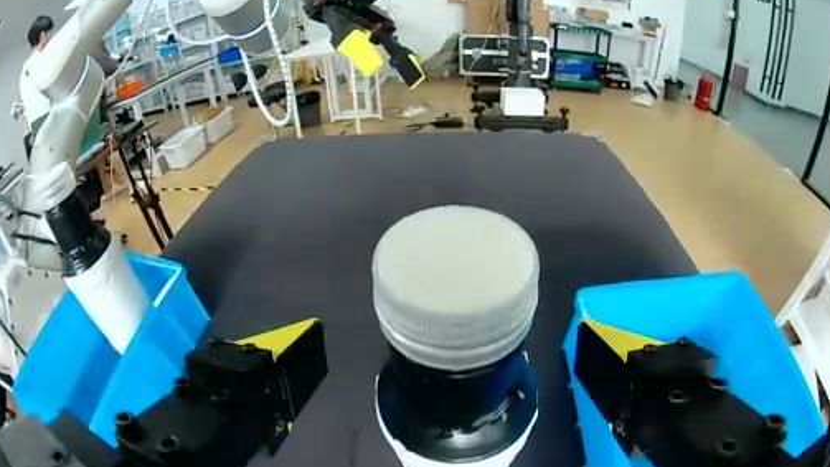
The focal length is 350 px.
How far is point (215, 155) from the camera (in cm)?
227.4
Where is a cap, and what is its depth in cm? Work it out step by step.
Position in the image: (454, 268)
Endpoints: (373, 288), (537, 288)
Apparent span = 537 - 373 = 164 px
Actual span ≈ 3.7 cm
Distance = focal length · actual span / apparent span = 350 · 3.7 / 164 = 7.9 cm
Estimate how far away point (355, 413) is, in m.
0.22
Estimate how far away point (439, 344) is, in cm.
7.1
